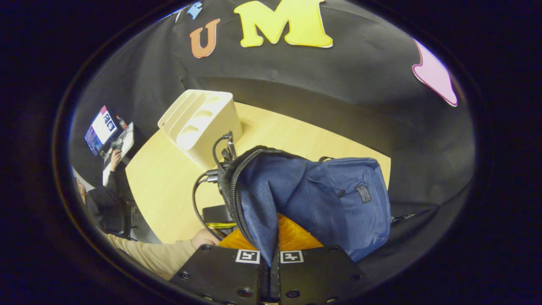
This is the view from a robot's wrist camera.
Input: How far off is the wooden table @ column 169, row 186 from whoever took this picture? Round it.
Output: Approx. 47 centimeters.
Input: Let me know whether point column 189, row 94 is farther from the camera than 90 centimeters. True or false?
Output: False.
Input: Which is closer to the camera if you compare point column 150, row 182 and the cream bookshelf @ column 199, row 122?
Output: The cream bookshelf @ column 199, row 122.
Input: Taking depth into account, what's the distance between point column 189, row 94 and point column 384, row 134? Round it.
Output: Approx. 82 centimeters.
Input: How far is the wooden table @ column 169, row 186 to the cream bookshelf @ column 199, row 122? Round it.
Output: Approx. 33 centimeters.
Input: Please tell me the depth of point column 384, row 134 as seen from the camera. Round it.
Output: Approx. 32 centimeters.
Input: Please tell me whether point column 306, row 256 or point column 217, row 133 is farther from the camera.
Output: Point column 217, row 133.
